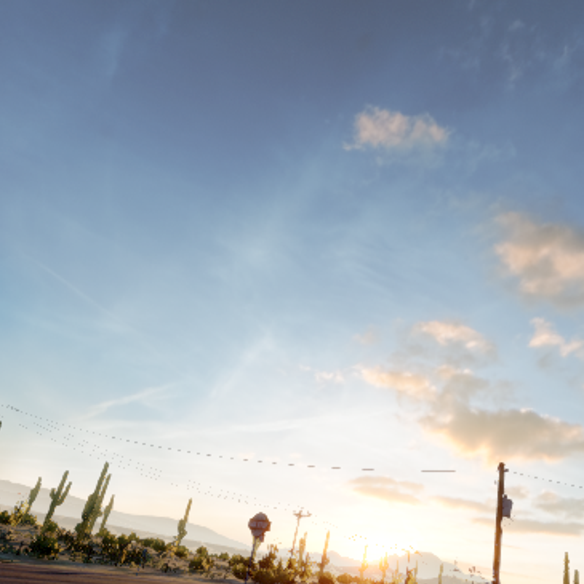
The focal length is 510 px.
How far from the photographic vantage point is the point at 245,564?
69240 millimetres

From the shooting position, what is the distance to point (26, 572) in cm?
2390

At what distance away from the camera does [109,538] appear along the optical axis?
5535 cm

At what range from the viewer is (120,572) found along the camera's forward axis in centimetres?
3386

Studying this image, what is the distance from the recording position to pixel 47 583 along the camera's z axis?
839 inches

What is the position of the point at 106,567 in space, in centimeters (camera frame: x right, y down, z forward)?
(-1266, 1958, 3426)

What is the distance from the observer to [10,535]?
40.0m

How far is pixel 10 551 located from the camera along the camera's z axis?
99.4ft

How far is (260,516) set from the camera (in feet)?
81.0

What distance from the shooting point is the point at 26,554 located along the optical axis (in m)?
32.1
